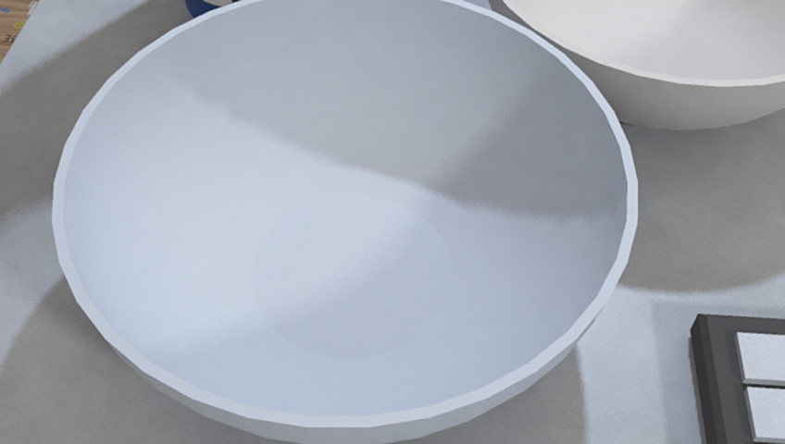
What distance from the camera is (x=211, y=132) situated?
0.332 meters

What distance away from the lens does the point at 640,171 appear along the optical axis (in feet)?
1.163

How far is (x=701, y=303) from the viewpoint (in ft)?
1.041

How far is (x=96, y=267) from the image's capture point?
0.276m

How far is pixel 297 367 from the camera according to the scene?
11.61 inches

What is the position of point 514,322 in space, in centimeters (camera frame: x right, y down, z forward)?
(3.8, 3.2, 29.6)

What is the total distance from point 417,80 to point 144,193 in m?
0.105

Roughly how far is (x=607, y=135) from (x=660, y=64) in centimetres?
11.2

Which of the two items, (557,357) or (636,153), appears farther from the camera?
(636,153)

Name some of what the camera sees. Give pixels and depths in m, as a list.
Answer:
- bowl (345, 215): 0.335 m

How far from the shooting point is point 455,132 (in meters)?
0.340

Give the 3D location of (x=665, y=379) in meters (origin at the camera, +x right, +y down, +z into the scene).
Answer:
(0.087, 0.050, 0.299)

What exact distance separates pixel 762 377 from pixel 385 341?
0.378ft

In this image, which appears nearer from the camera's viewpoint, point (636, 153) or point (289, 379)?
point (289, 379)

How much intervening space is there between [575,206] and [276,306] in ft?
0.339

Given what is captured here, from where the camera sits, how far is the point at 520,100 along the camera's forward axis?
0.325m

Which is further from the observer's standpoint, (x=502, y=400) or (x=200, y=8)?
(x=200, y=8)

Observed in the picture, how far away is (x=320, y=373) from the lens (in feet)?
0.964
